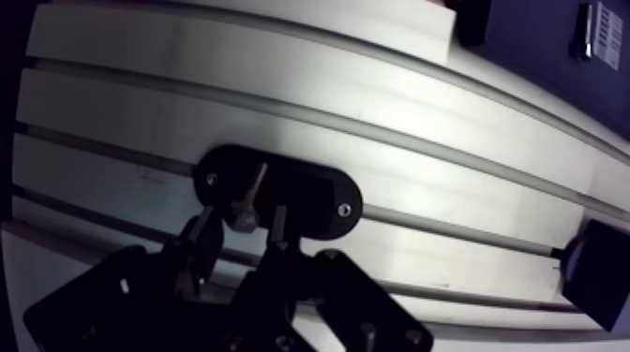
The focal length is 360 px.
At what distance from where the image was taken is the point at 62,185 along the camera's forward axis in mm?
213

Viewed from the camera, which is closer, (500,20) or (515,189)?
(500,20)

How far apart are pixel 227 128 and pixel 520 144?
0.20 m

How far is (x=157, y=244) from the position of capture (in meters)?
0.23

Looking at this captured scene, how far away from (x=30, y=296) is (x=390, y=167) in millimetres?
298

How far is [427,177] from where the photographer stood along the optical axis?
0.742ft

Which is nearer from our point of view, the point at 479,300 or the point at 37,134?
the point at 37,134

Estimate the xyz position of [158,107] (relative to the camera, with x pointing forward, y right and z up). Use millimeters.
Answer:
(208, -96, 50)

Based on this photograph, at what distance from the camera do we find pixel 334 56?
0.21 m

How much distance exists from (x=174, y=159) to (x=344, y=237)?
0.12 metres

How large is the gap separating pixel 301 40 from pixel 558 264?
0.27 metres

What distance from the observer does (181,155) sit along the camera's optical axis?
0.21 m

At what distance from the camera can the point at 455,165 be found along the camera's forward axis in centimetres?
22.5

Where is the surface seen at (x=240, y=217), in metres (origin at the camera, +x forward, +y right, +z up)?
(0.170, -0.034, -0.015)

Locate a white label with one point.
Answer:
[610, 37]

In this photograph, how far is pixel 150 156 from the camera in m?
0.22

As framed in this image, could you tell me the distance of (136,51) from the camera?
19.9cm
